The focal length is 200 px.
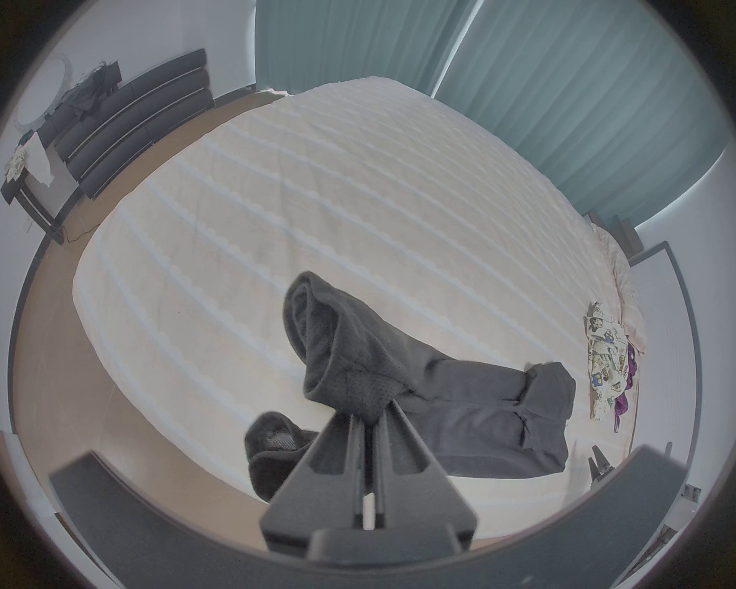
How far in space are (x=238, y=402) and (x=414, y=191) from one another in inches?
17.75

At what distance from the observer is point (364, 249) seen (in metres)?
0.29

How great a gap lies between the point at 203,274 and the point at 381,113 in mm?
666

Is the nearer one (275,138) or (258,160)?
(258,160)

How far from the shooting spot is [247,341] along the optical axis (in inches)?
8.36

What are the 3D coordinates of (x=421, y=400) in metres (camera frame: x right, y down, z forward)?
(0.068, 0.135, 0.230)

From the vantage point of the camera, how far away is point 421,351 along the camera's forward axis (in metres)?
0.25

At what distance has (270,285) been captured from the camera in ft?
0.79

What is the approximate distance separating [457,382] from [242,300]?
299mm

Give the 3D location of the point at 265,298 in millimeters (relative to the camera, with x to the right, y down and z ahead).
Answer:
(-128, 5, 234)

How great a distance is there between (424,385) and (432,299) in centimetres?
12.5

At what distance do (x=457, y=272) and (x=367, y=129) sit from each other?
1.428 feet

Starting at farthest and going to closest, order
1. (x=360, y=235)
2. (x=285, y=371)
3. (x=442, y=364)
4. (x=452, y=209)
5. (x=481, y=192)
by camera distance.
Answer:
1. (x=481, y=192)
2. (x=452, y=209)
3. (x=360, y=235)
4. (x=442, y=364)
5. (x=285, y=371)

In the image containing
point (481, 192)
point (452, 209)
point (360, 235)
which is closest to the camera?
point (360, 235)

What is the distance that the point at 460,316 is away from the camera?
0.966 feet

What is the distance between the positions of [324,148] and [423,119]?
1.545 feet

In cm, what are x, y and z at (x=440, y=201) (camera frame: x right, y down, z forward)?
(15.3, -19.5, 38.0)

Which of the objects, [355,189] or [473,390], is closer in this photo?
[473,390]

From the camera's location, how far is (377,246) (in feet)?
0.99

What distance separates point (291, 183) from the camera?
308 millimetres

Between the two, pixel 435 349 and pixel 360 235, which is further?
pixel 360 235

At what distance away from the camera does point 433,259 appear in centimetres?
31.9

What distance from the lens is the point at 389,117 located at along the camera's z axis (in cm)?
49.2
